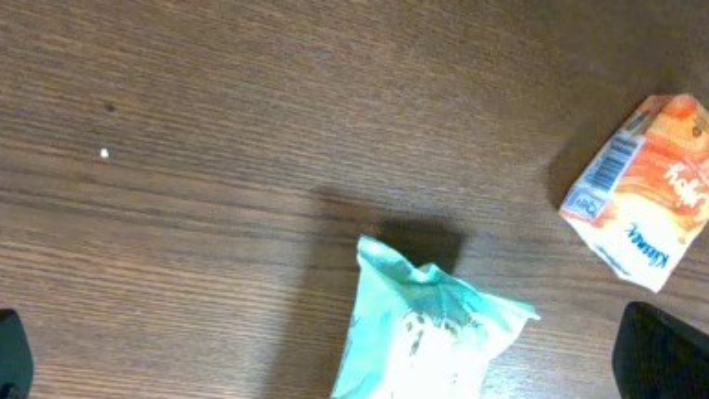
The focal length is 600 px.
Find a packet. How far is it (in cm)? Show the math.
Location: (645, 195)
Opposite edges: (604, 148), (704, 223)
Apparent size = sqrt((704 - 604)^2 + (223 - 148)^2) = 125 px
Actual size: about 5.5 cm
Distance = focal length * actual size / apparent size = 600 * 5.5 / 125 = 26.4 cm
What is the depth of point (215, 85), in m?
0.22
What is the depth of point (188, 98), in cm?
21.9
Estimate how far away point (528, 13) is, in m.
0.26
